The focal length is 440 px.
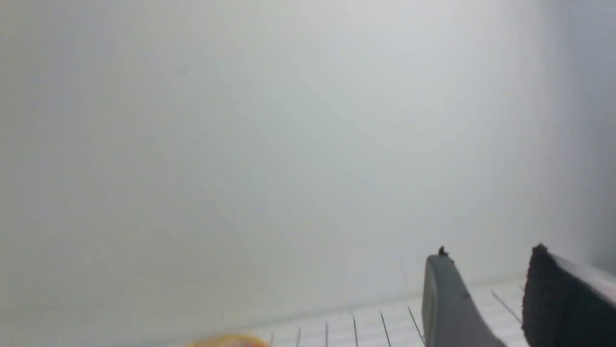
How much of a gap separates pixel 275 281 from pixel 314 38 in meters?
0.368

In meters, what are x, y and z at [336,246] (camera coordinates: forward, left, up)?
(0.671, -0.029, -0.101)

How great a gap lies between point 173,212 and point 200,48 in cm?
24.3

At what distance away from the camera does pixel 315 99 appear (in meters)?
0.631

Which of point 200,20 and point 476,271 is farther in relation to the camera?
point 476,271

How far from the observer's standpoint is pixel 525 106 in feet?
2.086

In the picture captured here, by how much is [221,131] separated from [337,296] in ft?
1.014

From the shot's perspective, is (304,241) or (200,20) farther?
(304,241)

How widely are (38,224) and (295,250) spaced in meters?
0.390

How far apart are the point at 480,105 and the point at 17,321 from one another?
30.89 inches

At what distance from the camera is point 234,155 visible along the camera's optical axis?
0.646 m

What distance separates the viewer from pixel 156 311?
68.9cm

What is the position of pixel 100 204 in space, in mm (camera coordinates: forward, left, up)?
(659, 326, -35)

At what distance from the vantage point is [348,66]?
62.3 cm

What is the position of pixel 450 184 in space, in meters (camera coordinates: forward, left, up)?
(0.655, -0.199, -0.005)

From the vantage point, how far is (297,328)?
67.6 cm

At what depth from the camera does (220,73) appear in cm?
62.5

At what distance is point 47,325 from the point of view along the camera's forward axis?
0.691 meters

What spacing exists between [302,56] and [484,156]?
0.305 meters

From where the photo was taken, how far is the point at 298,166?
64.9cm
